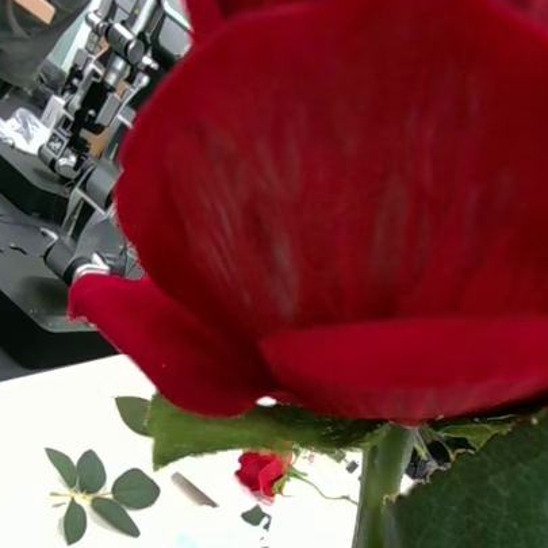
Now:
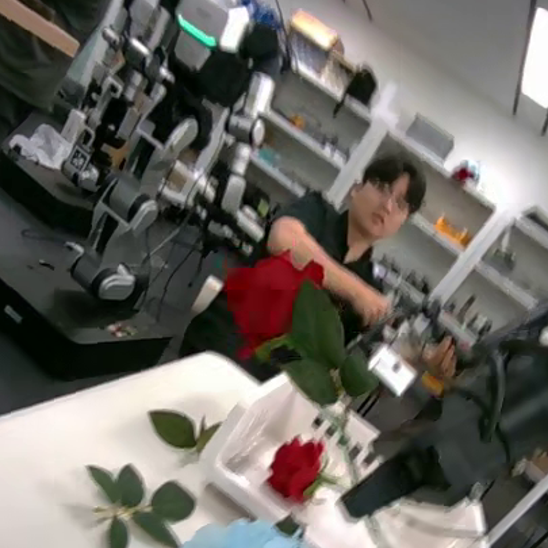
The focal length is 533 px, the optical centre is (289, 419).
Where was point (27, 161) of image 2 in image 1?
[3, 144]
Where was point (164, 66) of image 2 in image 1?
[148, 55]
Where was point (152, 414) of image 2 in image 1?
[118, 401]
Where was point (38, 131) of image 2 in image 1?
[15, 115]
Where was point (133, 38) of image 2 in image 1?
[117, 23]
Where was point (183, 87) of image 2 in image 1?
[165, 73]
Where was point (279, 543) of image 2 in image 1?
[242, 532]
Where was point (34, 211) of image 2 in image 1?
[8, 196]
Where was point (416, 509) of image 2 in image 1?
hidden
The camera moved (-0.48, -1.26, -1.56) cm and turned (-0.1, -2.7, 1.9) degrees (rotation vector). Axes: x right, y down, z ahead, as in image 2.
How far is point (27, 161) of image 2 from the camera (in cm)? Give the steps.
In image 1: (3, 144)
Lens distortion: small
Without the rotation = (3, 144) rotated by (0.1, 2.7, -1.9) degrees = (26, 158)
Shift in y = 158 − 161 = -3 px, too small to triangulate
Estimated depth ≈ 348.4 cm
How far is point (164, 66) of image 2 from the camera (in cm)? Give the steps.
In image 1: (148, 55)
Lens distortion: too large to triangulate
Estimated depth ≈ 196.2 cm
